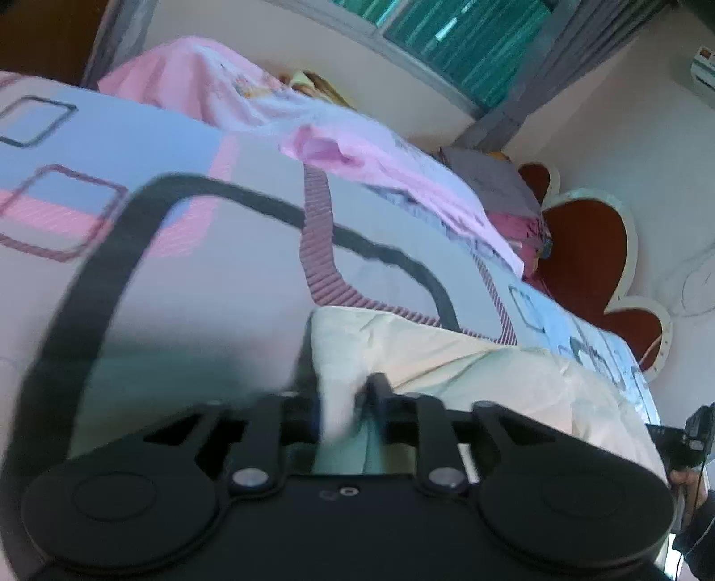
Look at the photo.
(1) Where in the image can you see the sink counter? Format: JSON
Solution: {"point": null}
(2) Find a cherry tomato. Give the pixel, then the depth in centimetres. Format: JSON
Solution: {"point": null, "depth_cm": null}
(3) Does this frame include the bed? Format: JSON
Solution: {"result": true}
(4) Point to a red headboard. Format: JSON
Solution: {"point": [586, 250]}
